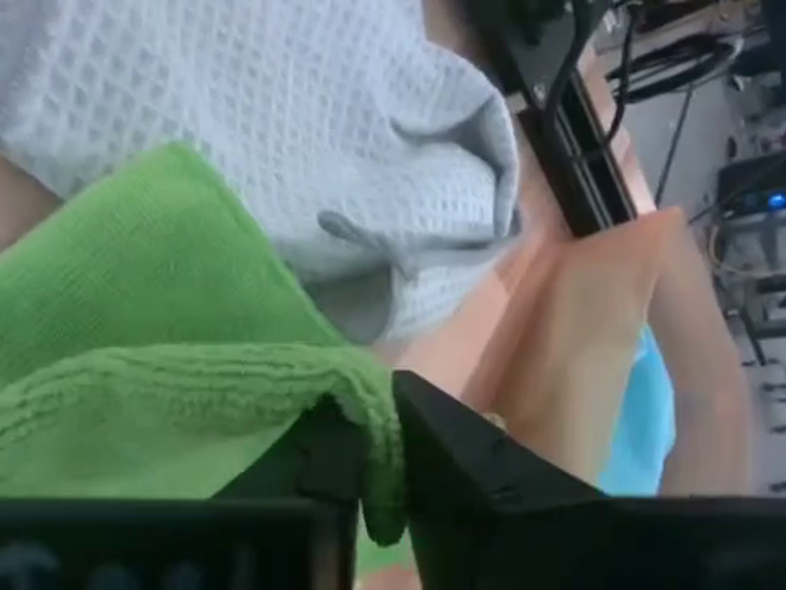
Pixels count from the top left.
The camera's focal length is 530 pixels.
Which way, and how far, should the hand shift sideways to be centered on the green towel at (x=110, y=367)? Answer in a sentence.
Seen from the wrist camera, the green towel is offset from the fingertips by 1.9 inches left.
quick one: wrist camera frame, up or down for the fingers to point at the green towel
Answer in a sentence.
In image space, the end effector points at the green towel after moving up.
